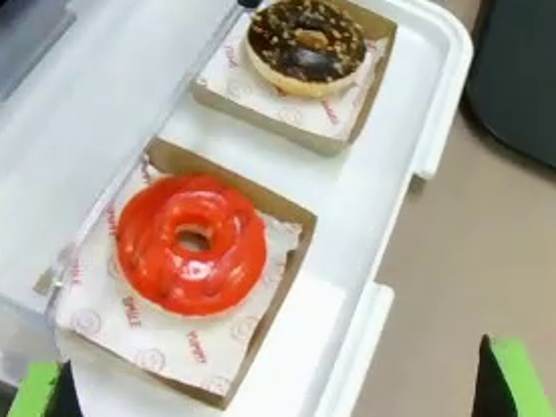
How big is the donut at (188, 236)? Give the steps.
Physical size: about 8.9 cm
Edges: (117, 246), (264, 246)
Apparent size = 264 - 117 = 147 px
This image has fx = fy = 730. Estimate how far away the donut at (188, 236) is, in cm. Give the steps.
Depth = focal length * physical size / apparent size = 730 * 8.9 / 147 = 44.2 cm
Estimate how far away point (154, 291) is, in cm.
41.5
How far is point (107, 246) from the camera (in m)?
0.454
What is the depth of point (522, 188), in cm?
54.5
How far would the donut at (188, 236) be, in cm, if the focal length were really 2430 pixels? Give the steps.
Depth = focal length * physical size / apparent size = 2430 * 8.9 / 147 = 147.1 cm
